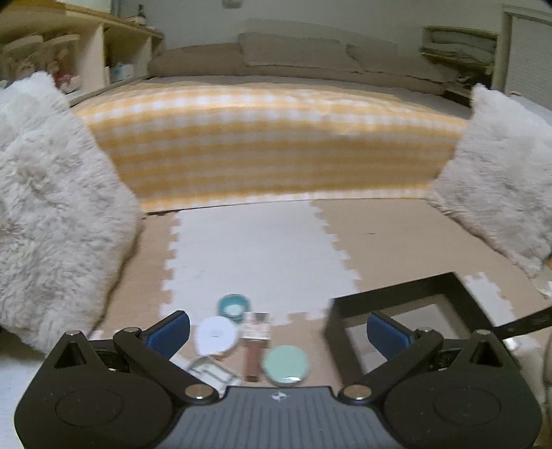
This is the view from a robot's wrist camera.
Q1. What's the distance to the mint round tin located at [285, 364] from the camera position (inches)?
A1. 10.4 inches

Q2. From where the camera is, is the teal jar located at [234, 305] the more distant one compared to the white disc located at [217, 335]?
A2. Yes

Q3. Is it the spot at pixel [92, 301] or the spot at pixel [458, 60] that's closer to the camera?
A3. The spot at pixel [92, 301]

Q4. How far apart are the spot at pixel [302, 117] and the teal jar located at [234, 305] in real space, point to point (inches)?
A4. 13.2 inches

